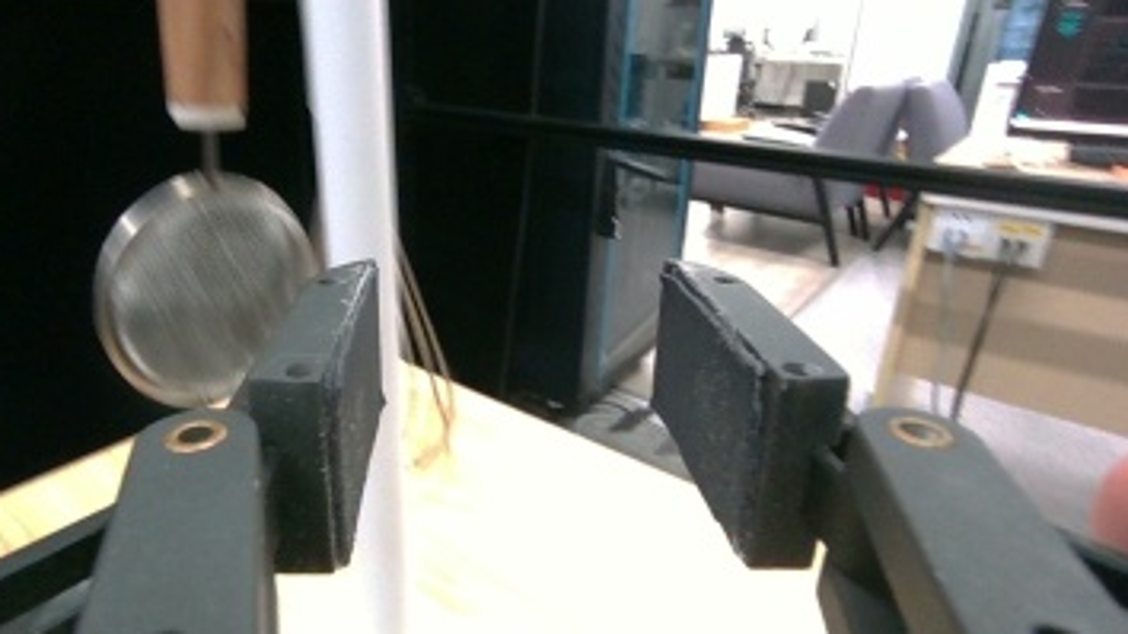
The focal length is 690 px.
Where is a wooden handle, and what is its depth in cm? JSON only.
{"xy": [211, 4], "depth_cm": 17.5}
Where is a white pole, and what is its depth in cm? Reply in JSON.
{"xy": [361, 84], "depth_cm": 17.3}
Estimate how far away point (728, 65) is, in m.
4.414
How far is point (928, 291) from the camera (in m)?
1.316
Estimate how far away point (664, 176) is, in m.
1.771
